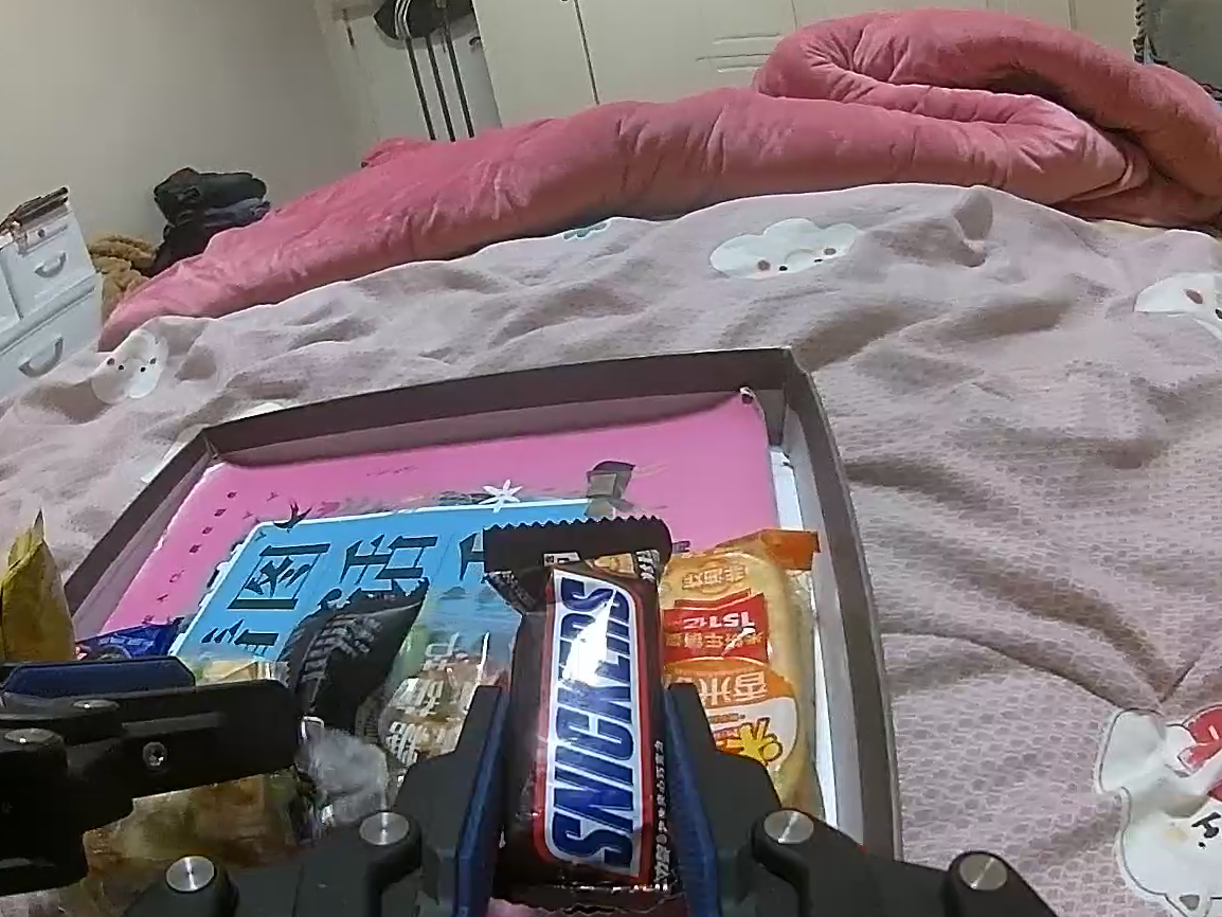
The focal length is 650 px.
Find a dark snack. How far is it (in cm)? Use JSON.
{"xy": [587, 758], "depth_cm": 10.0}
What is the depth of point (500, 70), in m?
2.03
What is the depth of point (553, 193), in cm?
58.8
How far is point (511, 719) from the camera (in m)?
0.11
